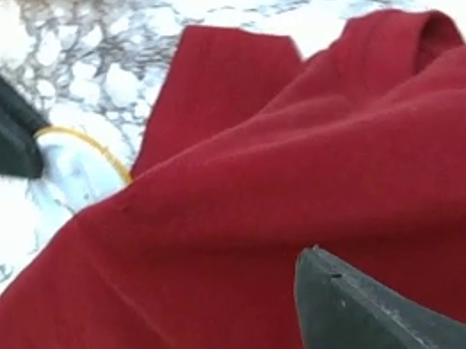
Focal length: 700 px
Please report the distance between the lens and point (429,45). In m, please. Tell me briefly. Around 0.315 meters.
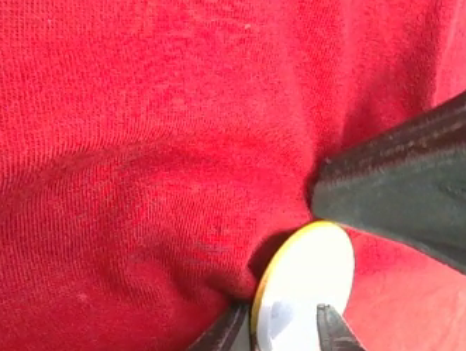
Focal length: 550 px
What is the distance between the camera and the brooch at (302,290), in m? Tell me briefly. Its depth is about 0.156 meters.
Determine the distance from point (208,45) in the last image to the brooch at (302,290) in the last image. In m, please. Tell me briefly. ~0.074 meters
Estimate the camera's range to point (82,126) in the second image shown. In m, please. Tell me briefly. I'd estimate 0.103 meters.
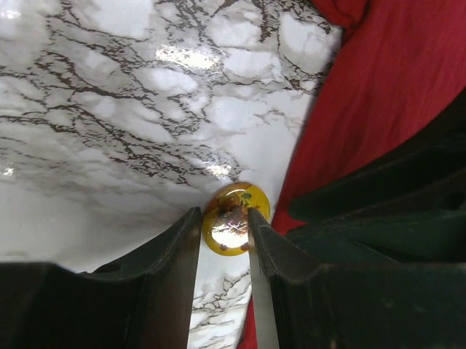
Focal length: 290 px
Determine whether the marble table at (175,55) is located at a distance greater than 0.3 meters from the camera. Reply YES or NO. NO.
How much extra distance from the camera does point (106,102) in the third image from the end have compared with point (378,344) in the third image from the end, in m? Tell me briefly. By about 0.339 meters.
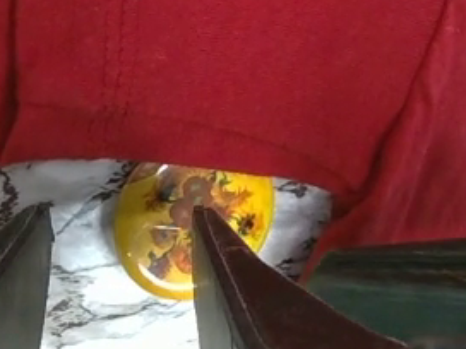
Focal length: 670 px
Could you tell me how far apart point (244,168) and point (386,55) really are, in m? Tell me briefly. Approximately 0.048 meters.
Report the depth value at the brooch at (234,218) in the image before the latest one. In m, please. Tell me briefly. I'd say 0.157 meters.
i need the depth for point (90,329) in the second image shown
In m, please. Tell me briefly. 0.116 meters, roughly.
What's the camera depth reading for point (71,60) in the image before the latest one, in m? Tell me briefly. Roughly 0.101 meters from the viewpoint.
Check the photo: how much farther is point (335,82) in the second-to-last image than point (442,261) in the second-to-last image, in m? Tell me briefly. It's 0.033 meters farther away.
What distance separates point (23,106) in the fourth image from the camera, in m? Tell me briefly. 0.129 meters, roughly.
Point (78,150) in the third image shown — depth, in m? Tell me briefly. That's 0.113 meters.
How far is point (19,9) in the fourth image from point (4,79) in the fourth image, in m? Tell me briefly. Approximately 0.014 meters.
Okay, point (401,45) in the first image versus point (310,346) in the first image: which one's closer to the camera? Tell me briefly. Point (310,346) in the first image is closer.
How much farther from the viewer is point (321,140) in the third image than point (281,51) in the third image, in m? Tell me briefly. Estimated 0.031 meters.
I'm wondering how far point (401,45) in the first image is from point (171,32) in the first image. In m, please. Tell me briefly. Close to 0.172 meters.
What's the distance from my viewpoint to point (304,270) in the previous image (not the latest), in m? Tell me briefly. 0.070 meters, roughly.
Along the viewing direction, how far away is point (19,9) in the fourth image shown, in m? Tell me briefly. Maybe 0.124 meters.
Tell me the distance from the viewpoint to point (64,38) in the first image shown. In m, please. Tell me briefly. 0.497 meters from the camera.
